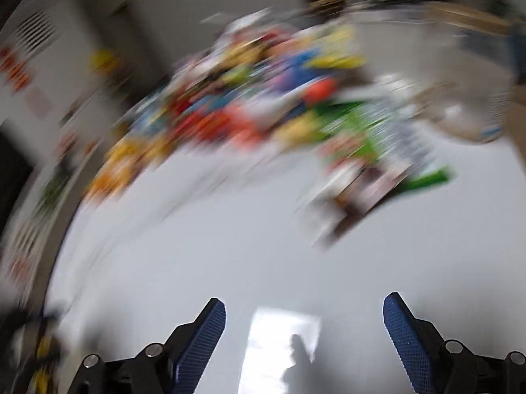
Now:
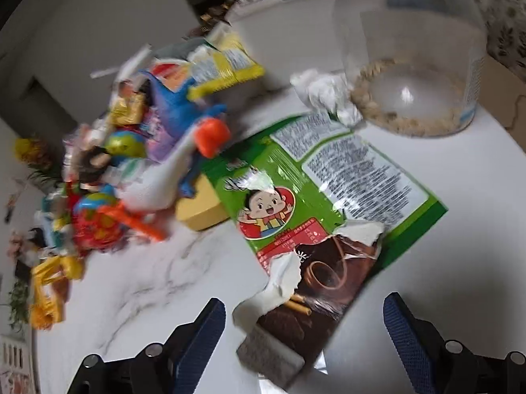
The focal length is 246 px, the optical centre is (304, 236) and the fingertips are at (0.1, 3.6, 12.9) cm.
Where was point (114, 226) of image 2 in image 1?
[215, 130]
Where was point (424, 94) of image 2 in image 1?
[464, 111]
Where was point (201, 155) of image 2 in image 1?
[304, 103]
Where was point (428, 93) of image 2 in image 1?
[467, 112]
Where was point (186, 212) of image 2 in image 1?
[280, 135]
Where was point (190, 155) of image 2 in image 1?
[298, 101]
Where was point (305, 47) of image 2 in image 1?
[397, 56]
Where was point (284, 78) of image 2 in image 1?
[376, 73]
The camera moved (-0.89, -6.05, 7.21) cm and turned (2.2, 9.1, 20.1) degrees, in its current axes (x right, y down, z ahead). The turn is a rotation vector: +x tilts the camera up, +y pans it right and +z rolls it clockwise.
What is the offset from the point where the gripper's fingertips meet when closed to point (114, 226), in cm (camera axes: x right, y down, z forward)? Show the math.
Match in image 1: (215, 130)
Lens distortion: too large to triangulate
Depth ≈ 18.3 cm
Right of the camera ≈ -18.2 cm
Down from the camera ≈ -0.9 cm
Offset = (right, down, depth) - fingertips = (-18.2, -0.9, 18.3) - (0.1, 3.6, 12.9) = (-18.3, -4.5, 5.4) cm
Would closing now pinch that exact spot? no
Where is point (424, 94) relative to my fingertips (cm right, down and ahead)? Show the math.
Match in image 1: (464, 111)
Lens distortion: too large to triangulate
Depth ≈ 15.4 cm
Right of the camera ≈ 9.5 cm
Down from the camera ≈ -11.3 cm
Offset = (right, down, depth) - fingertips = (9.5, -11.3, 15.4) - (0.1, 3.6, 12.9) = (9.4, -14.9, 2.5) cm
Would closing now pinch that exact spot? no
